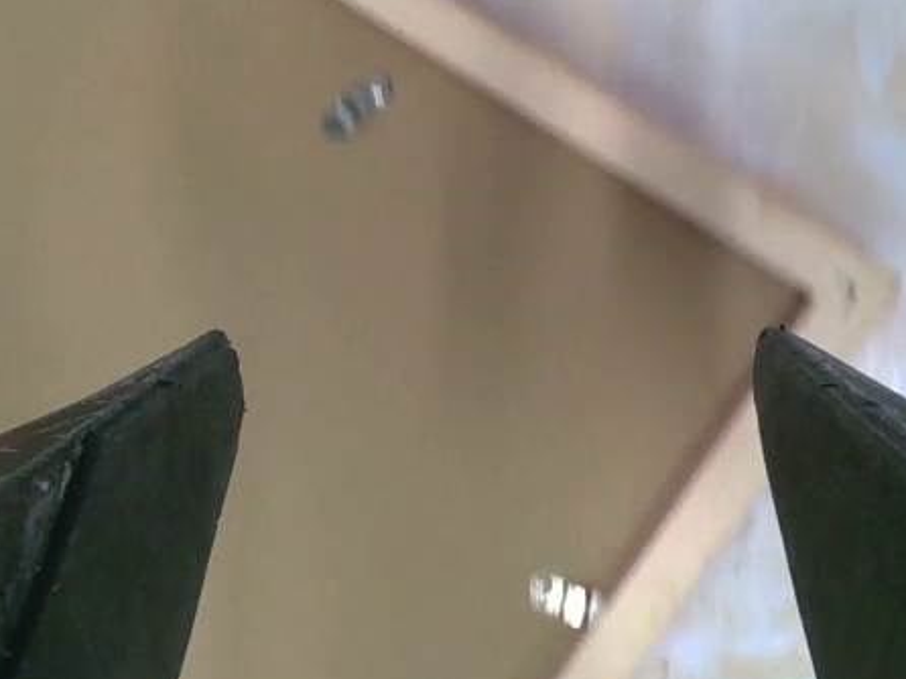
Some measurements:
<question>Robot, how far forward along the approach axis is the brown backing board near (49,190) from your fingertips? Round it.</question>
<answer>10 centimetres</answer>
<question>quick check: the brown backing board near (49,190) left or right of the tool tip</question>
<answer>left</answer>
